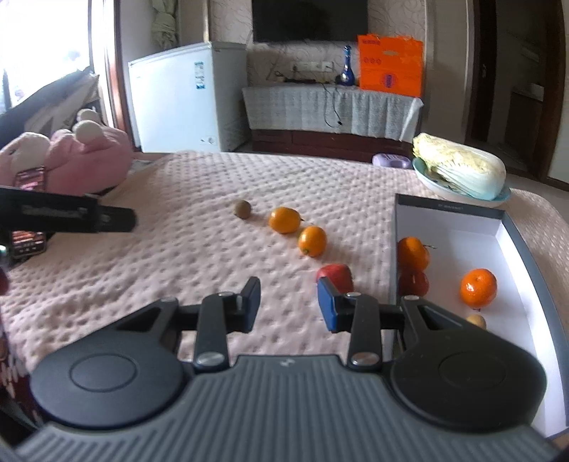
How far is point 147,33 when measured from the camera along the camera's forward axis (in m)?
1.73

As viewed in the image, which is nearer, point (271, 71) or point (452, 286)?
point (452, 286)

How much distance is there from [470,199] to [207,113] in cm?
171.3

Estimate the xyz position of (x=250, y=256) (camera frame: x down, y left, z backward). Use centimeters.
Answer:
(4.3, 4.3, -29.6)

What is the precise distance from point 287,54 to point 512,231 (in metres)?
2.12

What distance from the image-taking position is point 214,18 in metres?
1.80

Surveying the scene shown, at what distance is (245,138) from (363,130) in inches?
38.67

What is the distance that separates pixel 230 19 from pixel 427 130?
75.00 inches

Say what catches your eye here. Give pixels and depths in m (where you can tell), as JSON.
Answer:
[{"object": "loose fruits", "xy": [285, 220], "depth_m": 0.318}, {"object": "red fruit", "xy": [336, 276]}, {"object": "box", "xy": [516, 231]}]

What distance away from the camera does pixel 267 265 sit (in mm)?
282

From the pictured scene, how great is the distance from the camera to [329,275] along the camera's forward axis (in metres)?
0.23

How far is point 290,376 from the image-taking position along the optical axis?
5.1 cm

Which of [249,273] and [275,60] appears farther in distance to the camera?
[275,60]

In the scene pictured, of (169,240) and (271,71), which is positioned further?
(271,71)

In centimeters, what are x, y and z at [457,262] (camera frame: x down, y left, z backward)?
(5.1, -19.9, -26.3)

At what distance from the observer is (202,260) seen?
28.9cm

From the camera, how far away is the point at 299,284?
257mm

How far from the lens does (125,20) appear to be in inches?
56.74
